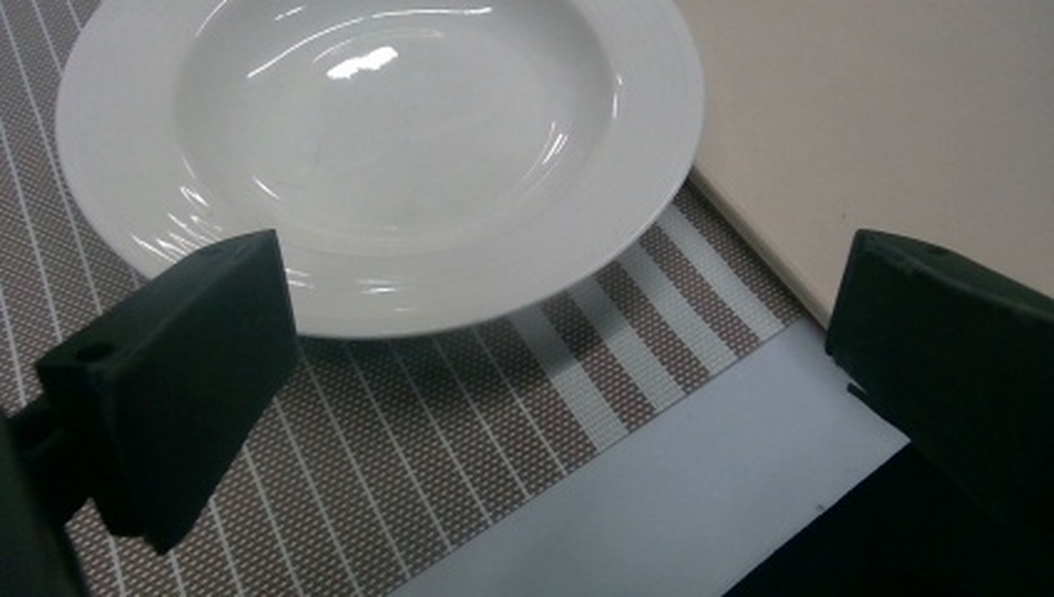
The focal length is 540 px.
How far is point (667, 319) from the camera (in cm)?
18.4
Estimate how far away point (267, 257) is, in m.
0.079
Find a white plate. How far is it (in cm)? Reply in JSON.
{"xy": [371, 150], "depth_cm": 20.2}
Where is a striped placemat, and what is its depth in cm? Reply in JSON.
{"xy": [408, 458], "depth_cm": 15.7}
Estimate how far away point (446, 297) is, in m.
0.147
